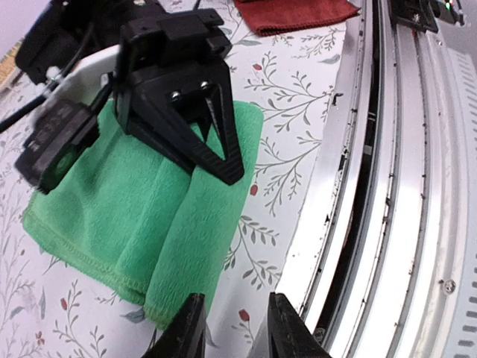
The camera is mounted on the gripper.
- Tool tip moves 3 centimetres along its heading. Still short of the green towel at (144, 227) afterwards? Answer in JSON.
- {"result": true}
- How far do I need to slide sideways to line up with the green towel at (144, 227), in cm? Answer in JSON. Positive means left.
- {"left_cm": 5.8}
